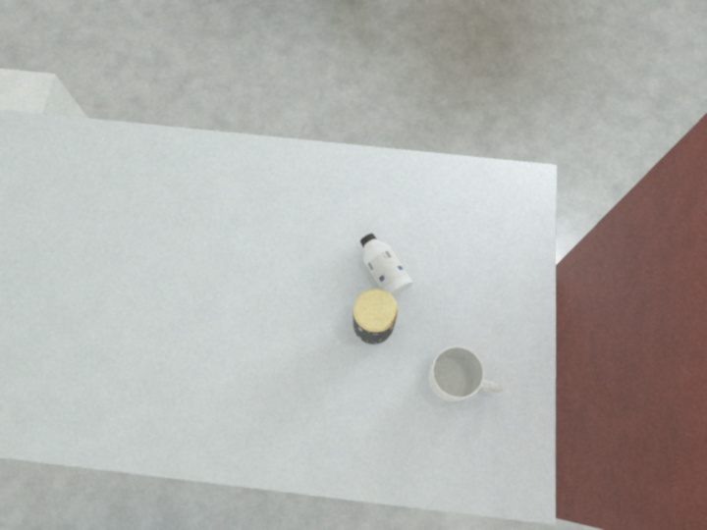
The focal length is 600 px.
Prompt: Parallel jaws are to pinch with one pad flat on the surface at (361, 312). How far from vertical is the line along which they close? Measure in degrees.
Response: 1°.

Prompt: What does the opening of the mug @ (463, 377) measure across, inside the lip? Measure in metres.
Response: 0.08 m.

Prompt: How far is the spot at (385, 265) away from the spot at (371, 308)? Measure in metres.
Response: 0.11 m.

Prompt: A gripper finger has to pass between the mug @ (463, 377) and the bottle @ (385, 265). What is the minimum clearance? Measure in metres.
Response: 0.13 m.

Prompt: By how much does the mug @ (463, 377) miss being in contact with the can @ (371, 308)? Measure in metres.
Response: 0.09 m.

